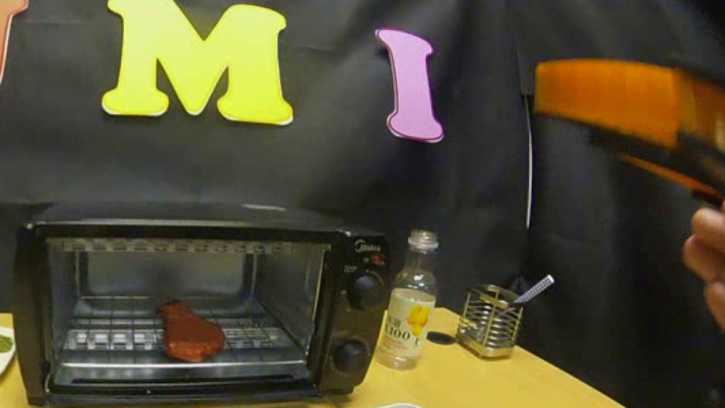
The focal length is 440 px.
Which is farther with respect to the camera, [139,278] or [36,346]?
[139,278]

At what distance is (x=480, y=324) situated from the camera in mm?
608

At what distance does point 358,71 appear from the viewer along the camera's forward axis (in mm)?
863

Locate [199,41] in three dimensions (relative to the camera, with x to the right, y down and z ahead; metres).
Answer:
(-0.252, -0.341, 0.699)

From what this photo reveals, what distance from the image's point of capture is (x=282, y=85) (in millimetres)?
783

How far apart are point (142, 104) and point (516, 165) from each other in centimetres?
88.0

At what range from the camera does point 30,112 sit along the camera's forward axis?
523 mm

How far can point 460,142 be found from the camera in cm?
99.8

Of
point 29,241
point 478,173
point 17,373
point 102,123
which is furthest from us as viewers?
point 478,173

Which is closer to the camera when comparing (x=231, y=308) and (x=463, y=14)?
(x=231, y=308)

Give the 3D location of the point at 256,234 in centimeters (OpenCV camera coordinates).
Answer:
(-8.6, 2.8, 34.3)

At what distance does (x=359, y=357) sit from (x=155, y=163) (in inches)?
18.79

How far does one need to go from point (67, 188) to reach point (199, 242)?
0.398 metres

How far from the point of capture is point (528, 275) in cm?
106.0

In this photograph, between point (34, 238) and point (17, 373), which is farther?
point (17, 373)

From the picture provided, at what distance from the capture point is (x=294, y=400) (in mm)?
388

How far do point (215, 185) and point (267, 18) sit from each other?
0.399 meters

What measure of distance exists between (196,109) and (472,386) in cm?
63.0

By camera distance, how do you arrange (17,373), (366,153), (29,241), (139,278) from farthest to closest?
(366,153) > (139,278) > (17,373) > (29,241)

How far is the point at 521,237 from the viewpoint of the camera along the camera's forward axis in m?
1.094

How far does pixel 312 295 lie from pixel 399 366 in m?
0.197

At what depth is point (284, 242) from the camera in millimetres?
357

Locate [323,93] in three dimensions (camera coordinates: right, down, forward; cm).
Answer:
(-5.9, -24.1, 82.6)
